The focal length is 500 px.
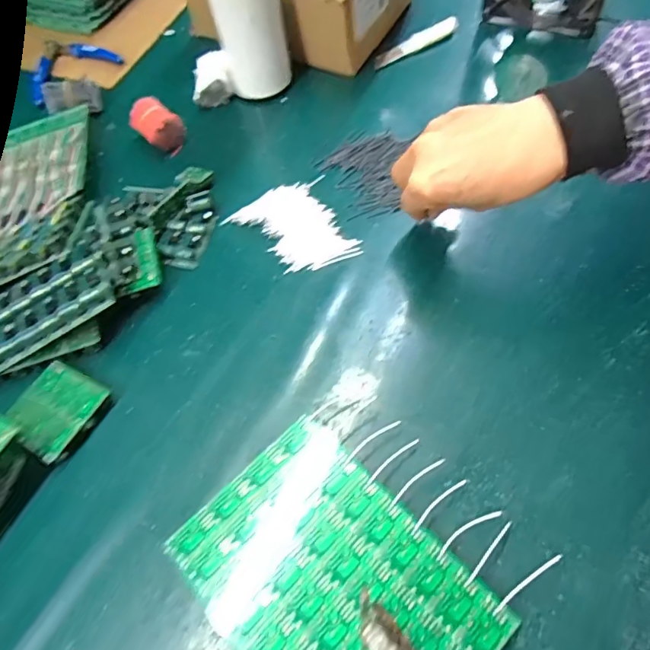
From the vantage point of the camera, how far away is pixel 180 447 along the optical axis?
13.63 inches

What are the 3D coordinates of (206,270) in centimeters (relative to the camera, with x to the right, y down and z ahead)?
(-10.1, -4.6, 42.6)

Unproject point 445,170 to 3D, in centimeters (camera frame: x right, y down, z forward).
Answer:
(7.6, -9.8, 31.7)

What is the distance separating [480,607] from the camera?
26.8cm

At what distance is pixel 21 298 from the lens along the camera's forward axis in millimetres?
372

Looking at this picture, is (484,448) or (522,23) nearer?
(484,448)

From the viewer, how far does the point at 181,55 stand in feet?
1.95

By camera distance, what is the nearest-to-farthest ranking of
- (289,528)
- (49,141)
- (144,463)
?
(289,528) → (144,463) → (49,141)

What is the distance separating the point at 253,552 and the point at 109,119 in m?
0.47

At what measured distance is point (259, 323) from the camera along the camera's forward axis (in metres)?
0.39

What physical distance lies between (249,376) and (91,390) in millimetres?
113

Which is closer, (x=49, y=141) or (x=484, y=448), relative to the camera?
(x=484, y=448)

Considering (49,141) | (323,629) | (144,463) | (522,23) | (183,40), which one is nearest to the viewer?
(323,629)

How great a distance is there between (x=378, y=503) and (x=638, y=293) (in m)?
0.24

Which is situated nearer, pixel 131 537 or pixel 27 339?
pixel 131 537

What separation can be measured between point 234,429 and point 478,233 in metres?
0.26

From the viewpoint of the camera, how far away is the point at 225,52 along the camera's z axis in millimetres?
514

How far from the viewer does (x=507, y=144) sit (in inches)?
11.91

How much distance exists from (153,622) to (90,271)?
0.24 metres

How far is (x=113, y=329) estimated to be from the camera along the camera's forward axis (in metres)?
0.40

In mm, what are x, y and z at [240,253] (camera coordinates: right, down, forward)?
(-73, -62, 431)

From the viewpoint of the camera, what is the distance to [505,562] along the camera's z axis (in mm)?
291

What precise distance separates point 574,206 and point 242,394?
307 millimetres
